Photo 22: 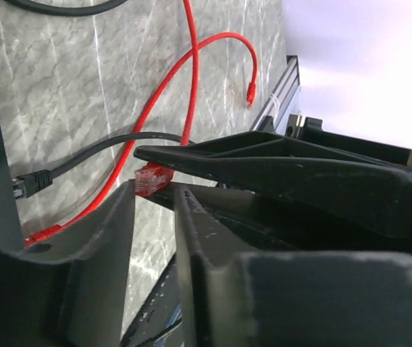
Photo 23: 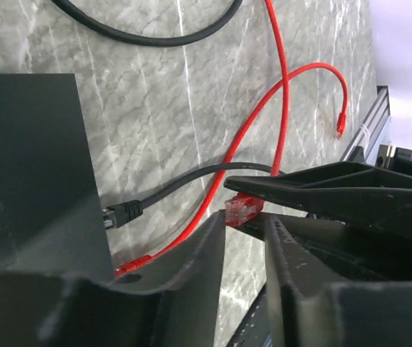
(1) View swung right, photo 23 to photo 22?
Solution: yes
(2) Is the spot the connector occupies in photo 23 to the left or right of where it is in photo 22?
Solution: right
